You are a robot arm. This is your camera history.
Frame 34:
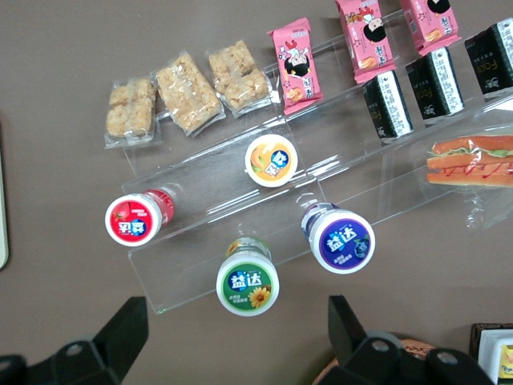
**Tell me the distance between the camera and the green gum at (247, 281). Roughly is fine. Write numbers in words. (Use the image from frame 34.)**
Eleven inches

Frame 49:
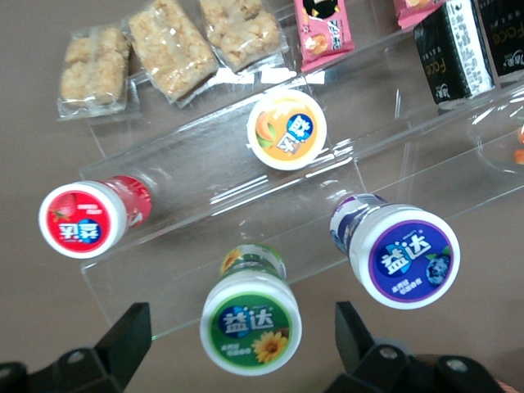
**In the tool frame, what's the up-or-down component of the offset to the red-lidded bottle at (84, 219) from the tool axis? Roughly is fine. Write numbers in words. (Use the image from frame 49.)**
Up one inch

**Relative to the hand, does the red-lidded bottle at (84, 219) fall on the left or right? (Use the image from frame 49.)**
Left

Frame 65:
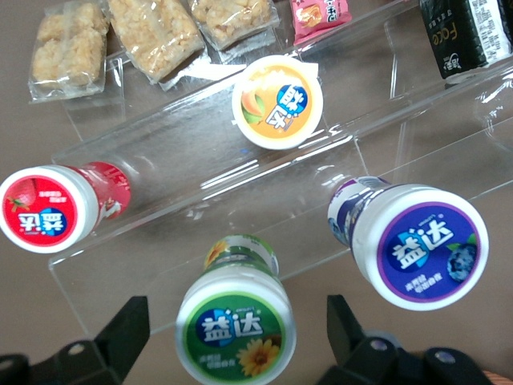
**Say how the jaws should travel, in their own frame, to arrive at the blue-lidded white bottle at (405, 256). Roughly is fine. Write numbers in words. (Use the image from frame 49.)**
Right three inches, up one inch, forward zero inches

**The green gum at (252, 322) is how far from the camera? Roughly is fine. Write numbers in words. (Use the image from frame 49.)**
Seven inches

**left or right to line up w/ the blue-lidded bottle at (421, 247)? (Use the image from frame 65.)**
Right

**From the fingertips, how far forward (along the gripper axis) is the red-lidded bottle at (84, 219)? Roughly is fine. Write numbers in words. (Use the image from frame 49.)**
Three inches

